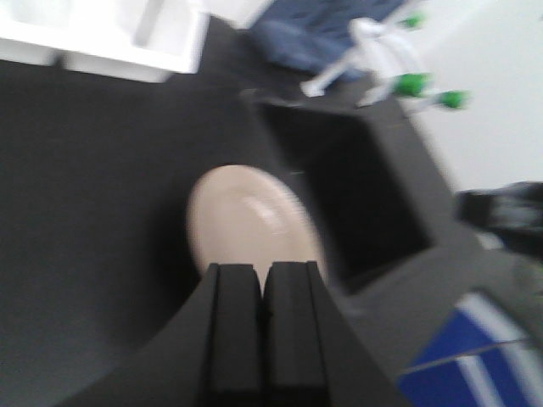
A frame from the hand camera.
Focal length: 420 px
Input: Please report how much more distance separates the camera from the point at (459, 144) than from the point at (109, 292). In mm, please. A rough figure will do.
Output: 1013
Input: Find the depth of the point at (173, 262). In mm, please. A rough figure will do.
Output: 471
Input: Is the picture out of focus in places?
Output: Yes, quite blurry.
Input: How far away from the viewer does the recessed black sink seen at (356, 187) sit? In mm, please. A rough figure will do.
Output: 1099
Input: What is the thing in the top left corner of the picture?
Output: It looks like a white tray or shallow container.
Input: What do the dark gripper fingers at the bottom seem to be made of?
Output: Black plastic or rubber, it seems.
